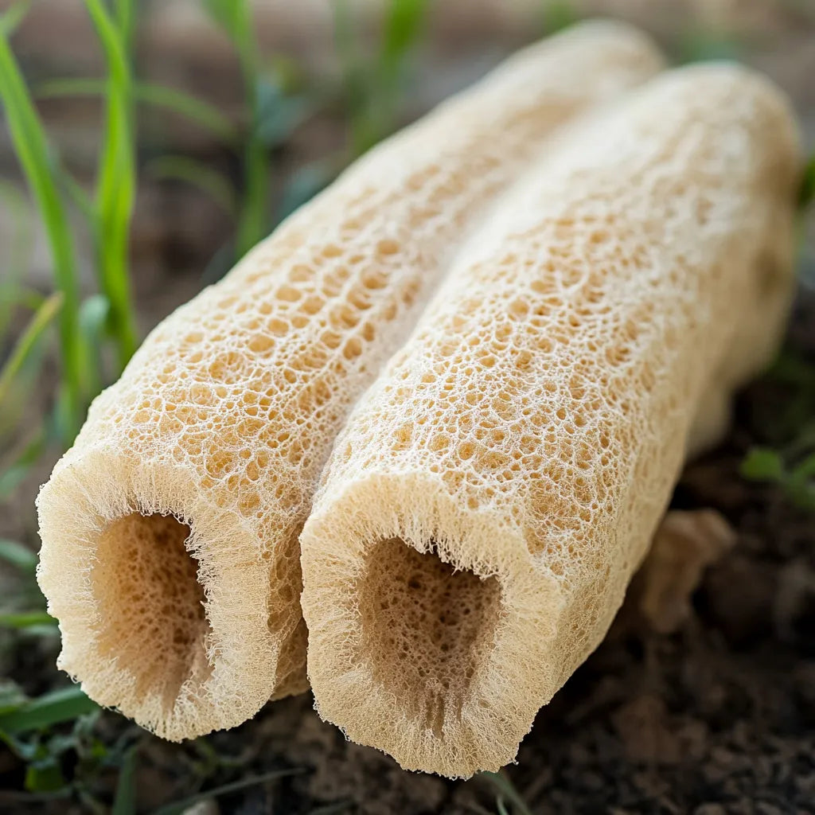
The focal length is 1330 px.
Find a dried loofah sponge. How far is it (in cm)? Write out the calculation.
Location: (273, 404)
Edges: (82, 683), (601, 23)
Size in the image = √((601 − 82)² + (683 − 23)²) = 840 px
True size ≈ 20.6 cm
Distance = focal length × true size / size in the image = 1330 × 20.6 / 840 = 32.6 cm
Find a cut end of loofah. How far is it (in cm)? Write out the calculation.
Location: (155, 594)
Edges: (74, 460), (233, 726)
Size in the image = √((233 − 74)² + (726 − 460)²) = 310 px
True size ≈ 7.4 cm
Distance = focal length × true size / size in the image = 1330 × 7.4 / 310 = 31.7 cm
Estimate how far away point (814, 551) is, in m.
0.432
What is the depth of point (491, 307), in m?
0.331
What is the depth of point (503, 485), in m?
0.293
